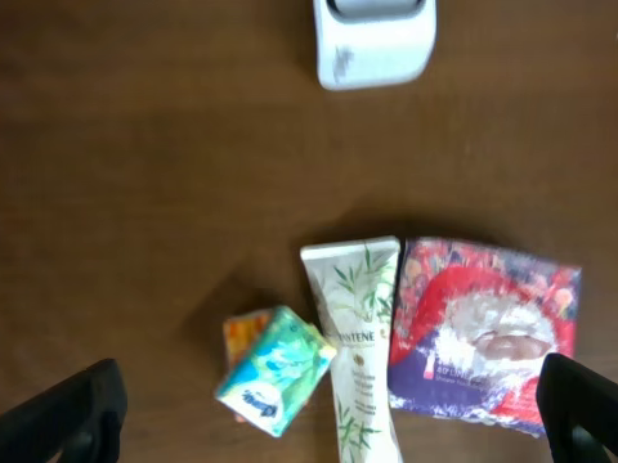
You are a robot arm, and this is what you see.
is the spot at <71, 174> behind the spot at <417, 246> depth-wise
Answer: Yes.
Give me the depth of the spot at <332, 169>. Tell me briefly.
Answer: About 35.8 cm.
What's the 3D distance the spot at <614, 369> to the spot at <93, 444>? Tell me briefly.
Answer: Straight line: 40.9 cm.
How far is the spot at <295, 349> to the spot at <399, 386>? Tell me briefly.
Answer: Looks like 7.8 cm.
